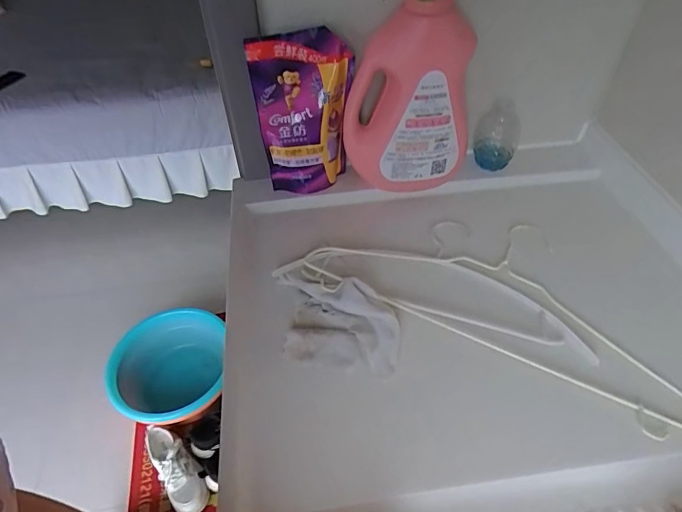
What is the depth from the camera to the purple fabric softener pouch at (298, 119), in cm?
61.8
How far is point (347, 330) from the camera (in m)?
0.494
